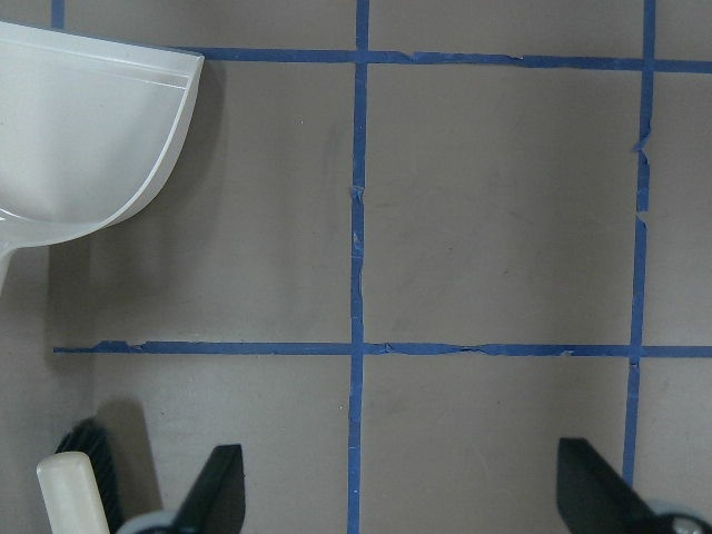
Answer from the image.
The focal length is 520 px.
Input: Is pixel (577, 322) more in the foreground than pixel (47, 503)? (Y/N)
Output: N
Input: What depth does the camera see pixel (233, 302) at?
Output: 16.8 inches
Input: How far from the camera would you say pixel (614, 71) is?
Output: 16.7 inches
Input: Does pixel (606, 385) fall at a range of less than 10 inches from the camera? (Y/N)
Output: N
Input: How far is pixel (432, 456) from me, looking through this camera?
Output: 17.3 inches
